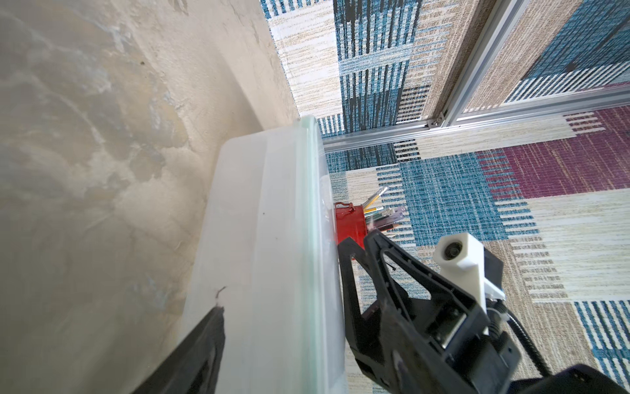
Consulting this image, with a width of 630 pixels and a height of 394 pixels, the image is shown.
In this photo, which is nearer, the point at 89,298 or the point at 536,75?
the point at 89,298

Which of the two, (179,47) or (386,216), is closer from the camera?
(179,47)

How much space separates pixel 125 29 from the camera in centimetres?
10.0

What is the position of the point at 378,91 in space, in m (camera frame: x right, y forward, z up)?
(0.171, 0.511, 0.216)

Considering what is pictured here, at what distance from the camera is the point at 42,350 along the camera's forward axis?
63mm

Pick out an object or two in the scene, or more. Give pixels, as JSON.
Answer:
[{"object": "box wall", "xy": [265, 238]}]

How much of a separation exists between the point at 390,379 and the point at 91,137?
0.476 ft

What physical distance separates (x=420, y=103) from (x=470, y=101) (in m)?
0.127

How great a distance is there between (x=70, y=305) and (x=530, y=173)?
77.2 cm

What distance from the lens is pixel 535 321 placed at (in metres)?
0.437

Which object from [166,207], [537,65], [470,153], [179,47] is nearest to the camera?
[166,207]

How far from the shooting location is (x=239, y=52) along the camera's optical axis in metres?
0.216

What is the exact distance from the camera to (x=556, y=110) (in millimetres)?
555

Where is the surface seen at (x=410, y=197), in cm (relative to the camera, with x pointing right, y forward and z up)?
(27.7, 57.4, -1.4)

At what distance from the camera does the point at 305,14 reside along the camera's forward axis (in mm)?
359

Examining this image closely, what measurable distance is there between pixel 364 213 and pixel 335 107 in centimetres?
27.9

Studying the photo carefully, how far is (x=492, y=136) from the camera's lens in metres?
0.579

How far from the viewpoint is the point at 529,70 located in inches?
18.76
